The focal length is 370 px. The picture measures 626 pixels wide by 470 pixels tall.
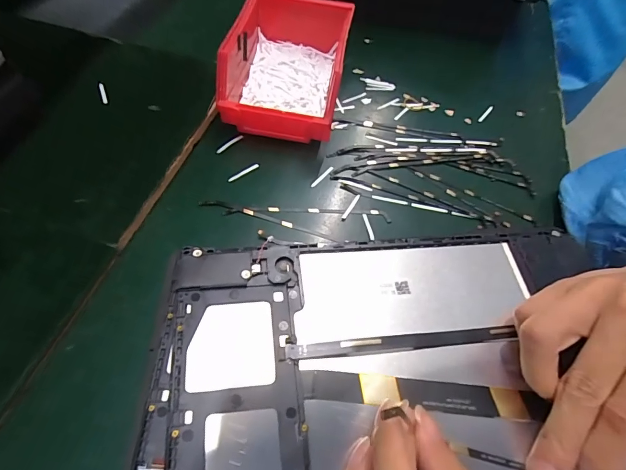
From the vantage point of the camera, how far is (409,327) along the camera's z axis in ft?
0.64

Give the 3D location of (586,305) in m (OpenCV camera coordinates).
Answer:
(0.125, 0.032, 0.174)

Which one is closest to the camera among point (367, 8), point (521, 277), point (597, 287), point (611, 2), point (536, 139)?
point (597, 287)

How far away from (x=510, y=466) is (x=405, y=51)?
0.45 metres

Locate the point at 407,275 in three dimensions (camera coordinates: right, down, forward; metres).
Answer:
(0.054, 0.023, 0.214)

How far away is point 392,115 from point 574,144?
1.95 m

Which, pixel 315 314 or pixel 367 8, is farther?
pixel 367 8

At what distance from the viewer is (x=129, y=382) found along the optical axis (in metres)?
0.23

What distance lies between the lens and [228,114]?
336mm

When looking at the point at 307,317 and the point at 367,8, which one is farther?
the point at 367,8

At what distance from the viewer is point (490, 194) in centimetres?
34.9

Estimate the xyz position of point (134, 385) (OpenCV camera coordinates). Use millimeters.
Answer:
(-114, 95, 233)

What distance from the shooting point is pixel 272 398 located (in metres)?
0.17

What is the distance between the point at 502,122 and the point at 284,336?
0.35m

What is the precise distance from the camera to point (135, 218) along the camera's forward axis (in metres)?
0.28

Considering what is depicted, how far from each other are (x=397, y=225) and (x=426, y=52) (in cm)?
28.2

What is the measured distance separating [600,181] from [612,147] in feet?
6.64

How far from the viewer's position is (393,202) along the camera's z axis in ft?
1.09

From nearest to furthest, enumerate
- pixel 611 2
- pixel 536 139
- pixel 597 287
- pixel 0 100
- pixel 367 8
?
pixel 597 287 → pixel 0 100 → pixel 536 139 → pixel 367 8 → pixel 611 2

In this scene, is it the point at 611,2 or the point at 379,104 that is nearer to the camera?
the point at 379,104

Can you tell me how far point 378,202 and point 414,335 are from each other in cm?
15.9

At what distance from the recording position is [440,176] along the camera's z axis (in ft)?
1.16

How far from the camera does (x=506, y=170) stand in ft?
1.20
